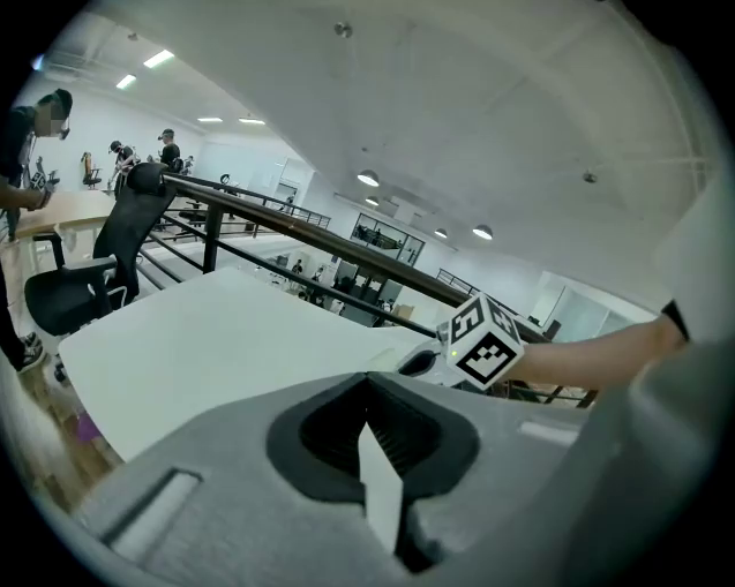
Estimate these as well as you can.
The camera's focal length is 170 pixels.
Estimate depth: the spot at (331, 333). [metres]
0.52 metres
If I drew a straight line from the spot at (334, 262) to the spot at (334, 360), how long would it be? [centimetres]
772 centimetres
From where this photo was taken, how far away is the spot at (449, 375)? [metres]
0.20 metres
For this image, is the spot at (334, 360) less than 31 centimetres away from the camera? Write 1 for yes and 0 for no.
0
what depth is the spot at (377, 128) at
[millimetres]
2914 millimetres
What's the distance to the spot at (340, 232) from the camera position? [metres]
7.23 metres
